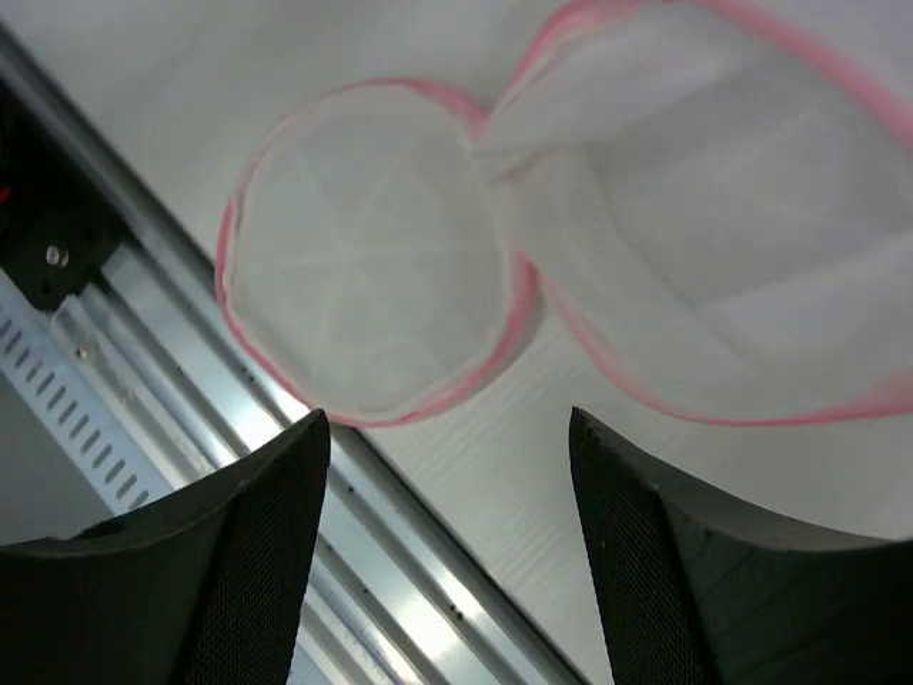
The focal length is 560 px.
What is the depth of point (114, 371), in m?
0.298
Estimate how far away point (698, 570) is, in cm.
7.1
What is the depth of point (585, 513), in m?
0.131
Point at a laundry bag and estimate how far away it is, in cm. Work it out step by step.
Position in the image: (373, 281)
Edges: (317, 101), (417, 418)
Size in the image = √((417 - 317)² + (418 - 101)²) = 332 px
Physical size ≈ 16.1 cm
Distance from the camera = focal length × physical size / size in the image = 560 × 16.1 / 332 = 27.2 cm
